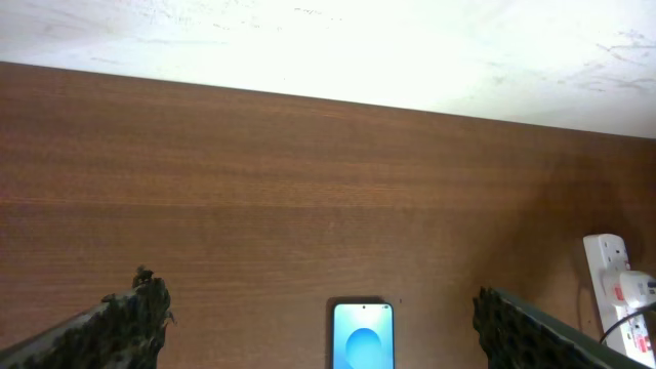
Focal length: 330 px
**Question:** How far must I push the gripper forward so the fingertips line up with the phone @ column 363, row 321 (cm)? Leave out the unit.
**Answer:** 20.4

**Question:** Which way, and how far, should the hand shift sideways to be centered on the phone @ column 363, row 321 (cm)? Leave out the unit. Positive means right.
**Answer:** 4.0

